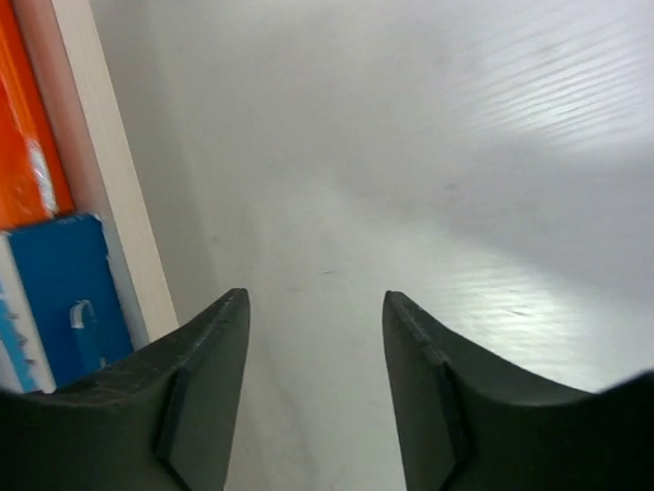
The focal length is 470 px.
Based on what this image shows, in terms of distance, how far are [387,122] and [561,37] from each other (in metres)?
0.06

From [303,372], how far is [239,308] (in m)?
0.11

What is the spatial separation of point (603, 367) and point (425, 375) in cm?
10.4

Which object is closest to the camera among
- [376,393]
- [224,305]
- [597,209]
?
[224,305]

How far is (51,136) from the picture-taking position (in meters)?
0.17

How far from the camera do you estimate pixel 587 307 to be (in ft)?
0.52

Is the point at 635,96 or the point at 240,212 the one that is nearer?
the point at 635,96

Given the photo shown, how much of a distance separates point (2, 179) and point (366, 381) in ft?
0.55

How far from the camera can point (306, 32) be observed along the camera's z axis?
0.18m

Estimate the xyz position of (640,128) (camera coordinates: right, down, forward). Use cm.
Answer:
(9.1, -3.4, 13.7)

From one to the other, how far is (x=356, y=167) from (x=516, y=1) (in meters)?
0.08

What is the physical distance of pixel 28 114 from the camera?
6.55 inches

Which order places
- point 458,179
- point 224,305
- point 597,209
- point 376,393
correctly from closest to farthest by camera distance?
1. point 224,305
2. point 597,209
3. point 458,179
4. point 376,393

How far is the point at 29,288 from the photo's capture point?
159 millimetres

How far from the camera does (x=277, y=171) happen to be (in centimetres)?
20.9

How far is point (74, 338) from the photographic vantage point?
0.550 feet

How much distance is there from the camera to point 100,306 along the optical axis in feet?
0.57

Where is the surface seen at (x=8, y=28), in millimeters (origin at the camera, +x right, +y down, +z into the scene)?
(-116, -79, 165)

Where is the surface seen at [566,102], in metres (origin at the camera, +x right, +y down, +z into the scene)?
(0.074, -0.044, 0.145)

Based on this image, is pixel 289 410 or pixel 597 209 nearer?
pixel 597 209

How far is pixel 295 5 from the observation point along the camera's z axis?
0.18 meters

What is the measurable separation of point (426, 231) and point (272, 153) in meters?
0.08
